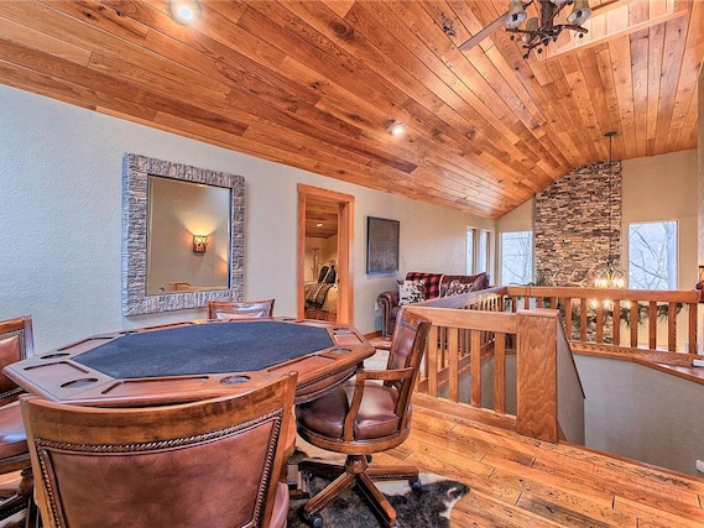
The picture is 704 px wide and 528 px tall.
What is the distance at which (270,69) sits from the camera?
8.86 ft

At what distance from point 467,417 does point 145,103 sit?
323 cm

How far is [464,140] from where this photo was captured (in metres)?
4.55

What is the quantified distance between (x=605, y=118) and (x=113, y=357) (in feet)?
20.5

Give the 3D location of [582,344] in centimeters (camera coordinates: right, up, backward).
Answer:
(254, -89, -384)

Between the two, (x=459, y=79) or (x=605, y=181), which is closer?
(x=459, y=79)

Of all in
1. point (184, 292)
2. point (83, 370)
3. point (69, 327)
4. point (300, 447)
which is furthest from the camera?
point (184, 292)

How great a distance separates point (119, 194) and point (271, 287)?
1650mm

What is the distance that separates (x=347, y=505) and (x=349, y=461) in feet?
0.60

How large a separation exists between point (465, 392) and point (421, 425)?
155 centimetres

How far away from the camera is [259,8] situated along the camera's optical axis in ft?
7.30

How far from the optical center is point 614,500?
1550 mm

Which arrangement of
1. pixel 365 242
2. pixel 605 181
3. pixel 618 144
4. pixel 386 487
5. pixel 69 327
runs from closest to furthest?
pixel 386 487 < pixel 69 327 < pixel 365 242 < pixel 618 144 < pixel 605 181

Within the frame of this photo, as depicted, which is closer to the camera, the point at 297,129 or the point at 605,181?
the point at 297,129

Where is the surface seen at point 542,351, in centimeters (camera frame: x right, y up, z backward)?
(109, -50, -199)

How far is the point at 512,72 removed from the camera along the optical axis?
344 cm

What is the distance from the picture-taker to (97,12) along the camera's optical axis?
1.99m

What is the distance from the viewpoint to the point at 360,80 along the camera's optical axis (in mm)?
3037

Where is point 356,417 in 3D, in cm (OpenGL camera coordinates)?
(2, -64, -146)

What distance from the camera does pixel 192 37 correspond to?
7.48 feet

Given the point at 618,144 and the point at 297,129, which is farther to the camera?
the point at 618,144

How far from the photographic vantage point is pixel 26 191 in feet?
7.44

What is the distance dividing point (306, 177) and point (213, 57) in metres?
1.83
